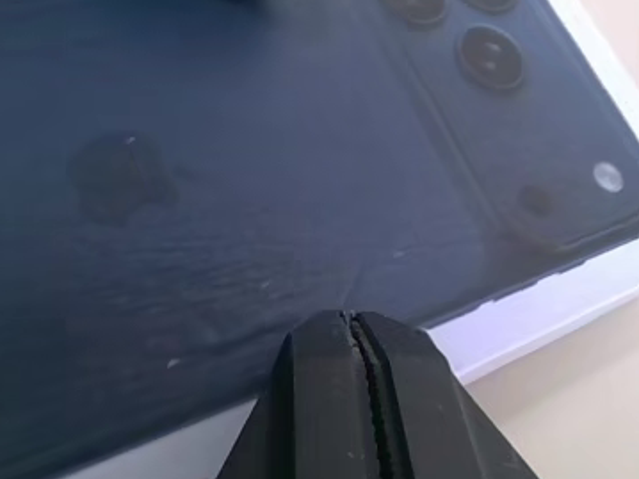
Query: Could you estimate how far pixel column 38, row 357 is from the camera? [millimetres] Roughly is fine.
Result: 86
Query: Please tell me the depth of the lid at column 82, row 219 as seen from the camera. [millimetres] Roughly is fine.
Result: 97
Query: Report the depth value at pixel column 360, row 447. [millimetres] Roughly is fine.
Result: 66
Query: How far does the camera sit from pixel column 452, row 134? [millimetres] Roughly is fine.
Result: 129
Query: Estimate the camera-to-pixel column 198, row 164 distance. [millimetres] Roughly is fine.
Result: 107
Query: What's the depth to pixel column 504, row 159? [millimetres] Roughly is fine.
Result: 130
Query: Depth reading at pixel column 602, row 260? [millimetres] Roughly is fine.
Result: 126
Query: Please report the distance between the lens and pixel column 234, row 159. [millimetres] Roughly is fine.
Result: 110
